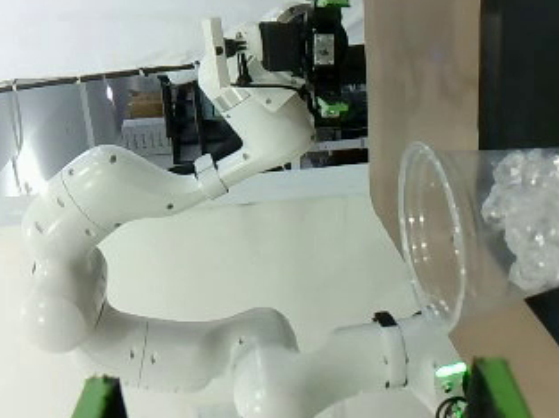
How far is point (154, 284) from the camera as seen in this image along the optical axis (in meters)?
1.960

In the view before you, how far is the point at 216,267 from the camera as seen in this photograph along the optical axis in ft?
6.415

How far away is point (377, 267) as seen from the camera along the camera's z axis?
2.016 meters

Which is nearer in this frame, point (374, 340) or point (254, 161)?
point (254, 161)

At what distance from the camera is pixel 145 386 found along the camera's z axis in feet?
2.924

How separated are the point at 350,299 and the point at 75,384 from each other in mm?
1028

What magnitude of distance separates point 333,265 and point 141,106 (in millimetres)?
4175

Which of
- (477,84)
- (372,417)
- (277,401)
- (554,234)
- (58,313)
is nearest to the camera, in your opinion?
(554,234)

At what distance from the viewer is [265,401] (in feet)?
2.795

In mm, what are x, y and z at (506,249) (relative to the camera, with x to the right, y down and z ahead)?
(100, 18, 270)

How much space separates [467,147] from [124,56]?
6.292 ft

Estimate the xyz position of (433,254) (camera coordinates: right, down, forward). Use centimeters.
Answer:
(8.0, 2.4, 32.4)

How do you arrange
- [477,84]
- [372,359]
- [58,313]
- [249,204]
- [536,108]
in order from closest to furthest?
[536,108], [477,84], [58,313], [372,359], [249,204]

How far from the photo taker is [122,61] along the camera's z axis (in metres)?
2.298

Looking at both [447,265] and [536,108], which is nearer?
[447,265]

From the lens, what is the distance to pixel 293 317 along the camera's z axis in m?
2.052

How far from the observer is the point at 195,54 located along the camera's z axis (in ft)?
7.593

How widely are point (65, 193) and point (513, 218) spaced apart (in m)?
0.648

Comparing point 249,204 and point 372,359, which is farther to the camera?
point 249,204

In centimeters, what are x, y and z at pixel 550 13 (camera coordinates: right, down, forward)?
(19.6, -13.8, 41.4)

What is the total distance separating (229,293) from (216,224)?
241mm

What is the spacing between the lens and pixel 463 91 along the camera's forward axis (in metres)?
0.602

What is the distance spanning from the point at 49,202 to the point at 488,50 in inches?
22.63
